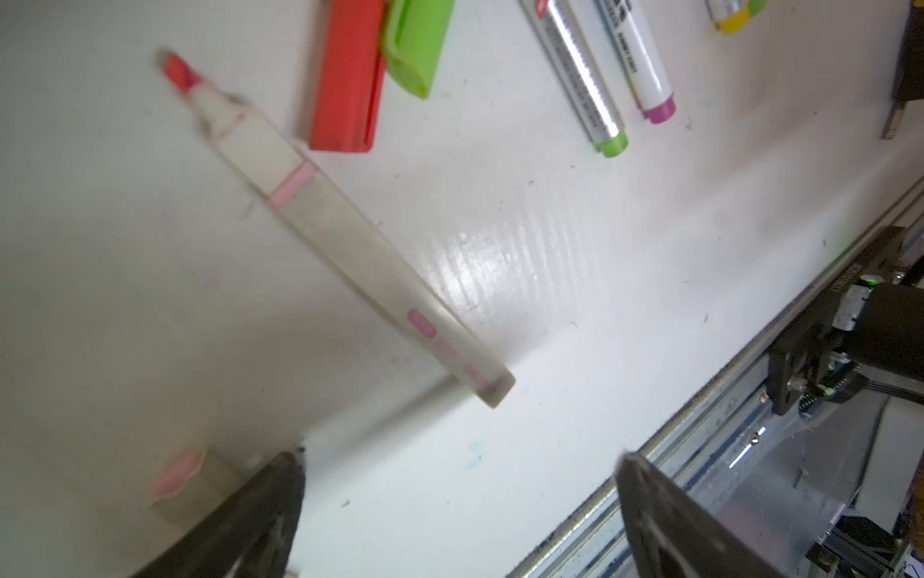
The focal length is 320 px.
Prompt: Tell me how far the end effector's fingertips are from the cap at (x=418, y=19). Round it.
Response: 0.11 m

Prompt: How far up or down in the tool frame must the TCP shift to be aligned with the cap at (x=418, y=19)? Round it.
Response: up 0.11 m

